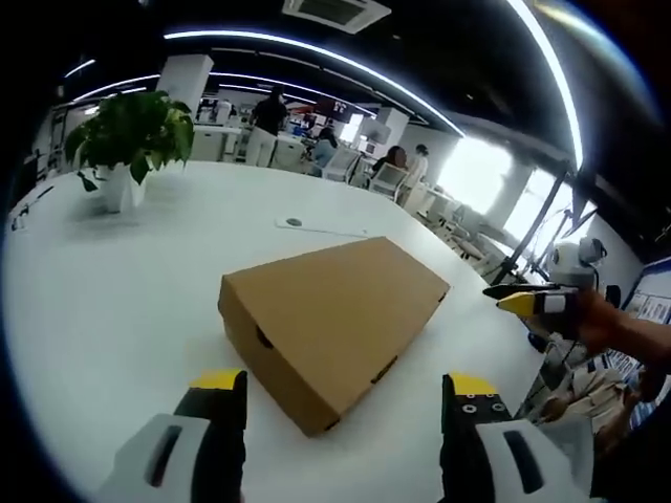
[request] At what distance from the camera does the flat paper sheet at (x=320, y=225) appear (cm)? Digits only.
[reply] 56.9
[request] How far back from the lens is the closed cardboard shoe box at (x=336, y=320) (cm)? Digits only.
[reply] 19.3
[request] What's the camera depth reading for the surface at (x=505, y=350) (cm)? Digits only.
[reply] 41.2
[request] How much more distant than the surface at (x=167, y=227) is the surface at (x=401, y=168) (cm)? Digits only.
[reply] 239.4
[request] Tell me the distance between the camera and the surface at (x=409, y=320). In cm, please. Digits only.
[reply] 22.8
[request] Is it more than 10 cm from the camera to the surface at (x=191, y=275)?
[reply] Yes.
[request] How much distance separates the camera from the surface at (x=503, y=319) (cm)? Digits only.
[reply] 54.5
